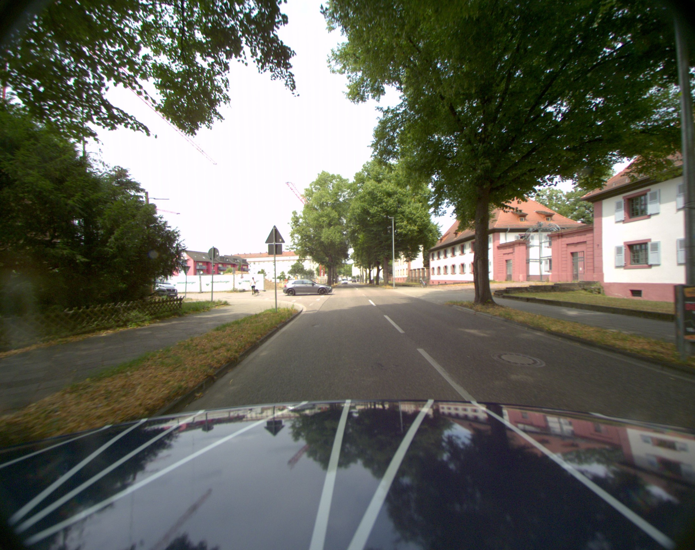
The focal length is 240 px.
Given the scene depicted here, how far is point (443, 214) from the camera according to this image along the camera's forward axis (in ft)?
51.8

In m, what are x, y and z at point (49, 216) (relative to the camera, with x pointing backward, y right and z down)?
(-6.23, -7.65, -1.57)

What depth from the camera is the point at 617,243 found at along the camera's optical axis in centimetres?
1627

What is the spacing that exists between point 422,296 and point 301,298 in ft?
30.8

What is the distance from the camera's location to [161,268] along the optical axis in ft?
32.1

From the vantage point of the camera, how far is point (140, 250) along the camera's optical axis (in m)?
8.64

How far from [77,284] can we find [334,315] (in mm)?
8019

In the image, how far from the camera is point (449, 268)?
42834mm

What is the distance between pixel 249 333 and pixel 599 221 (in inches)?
940

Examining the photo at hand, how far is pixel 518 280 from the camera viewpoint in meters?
25.3

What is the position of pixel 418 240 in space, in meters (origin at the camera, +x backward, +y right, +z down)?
(-33.84, 9.62, -5.14)

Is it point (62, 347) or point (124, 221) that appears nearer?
point (62, 347)

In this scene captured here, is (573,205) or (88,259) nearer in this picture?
(88,259)

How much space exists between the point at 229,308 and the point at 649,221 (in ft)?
80.9

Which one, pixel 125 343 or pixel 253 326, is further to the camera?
pixel 253 326

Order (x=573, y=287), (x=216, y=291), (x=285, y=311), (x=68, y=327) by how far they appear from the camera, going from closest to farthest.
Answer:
(x=68, y=327) < (x=285, y=311) < (x=573, y=287) < (x=216, y=291)

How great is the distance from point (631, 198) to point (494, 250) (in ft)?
46.5

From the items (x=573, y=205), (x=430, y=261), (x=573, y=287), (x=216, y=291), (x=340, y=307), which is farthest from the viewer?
(x=430, y=261)

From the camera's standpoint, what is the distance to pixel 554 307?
10195 mm

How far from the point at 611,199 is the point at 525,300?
11.8 m

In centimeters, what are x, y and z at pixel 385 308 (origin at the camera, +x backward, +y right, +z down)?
(-1090, 164, 136)

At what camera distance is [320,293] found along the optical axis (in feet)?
70.9

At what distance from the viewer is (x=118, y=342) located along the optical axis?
6.02 meters
